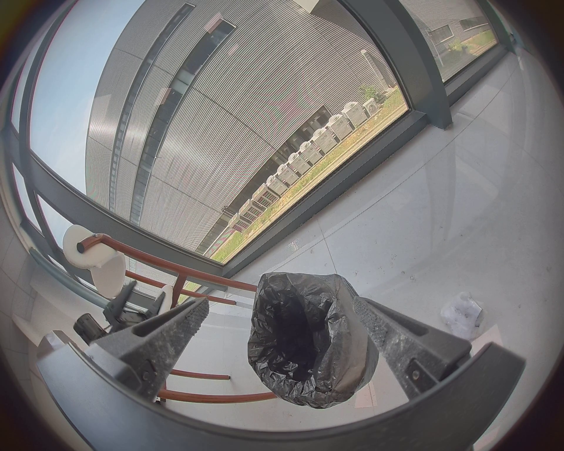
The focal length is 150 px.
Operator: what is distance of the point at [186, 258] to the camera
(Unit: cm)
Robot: around 82.6 centimetres
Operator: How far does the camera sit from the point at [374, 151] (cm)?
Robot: around 52.4 centimetres
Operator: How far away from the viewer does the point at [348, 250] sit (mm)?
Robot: around 494 millimetres
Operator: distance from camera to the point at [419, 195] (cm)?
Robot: around 37.6 centimetres
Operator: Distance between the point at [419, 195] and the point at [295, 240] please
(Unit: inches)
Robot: around 20.9 inches
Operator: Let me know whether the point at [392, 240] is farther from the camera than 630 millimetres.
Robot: no
